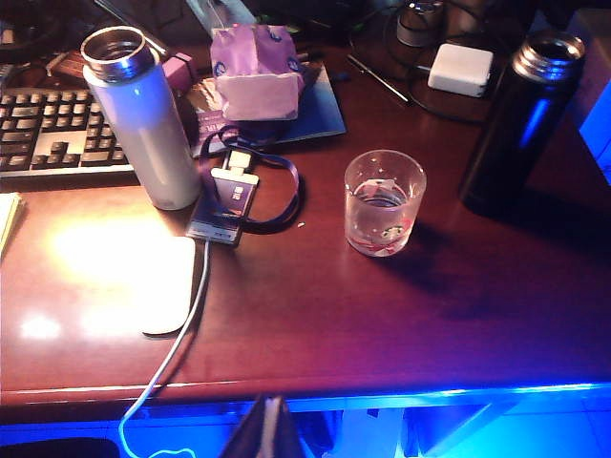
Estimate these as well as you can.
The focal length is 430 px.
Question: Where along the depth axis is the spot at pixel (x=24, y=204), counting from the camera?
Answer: Seen from the camera, the spot at pixel (x=24, y=204) lies at a depth of 0.529 m.

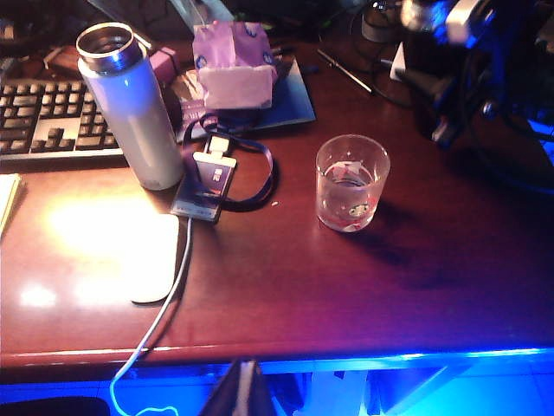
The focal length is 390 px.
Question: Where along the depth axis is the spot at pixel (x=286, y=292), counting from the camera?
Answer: Seen from the camera, the spot at pixel (x=286, y=292) lies at a depth of 0.437 m.

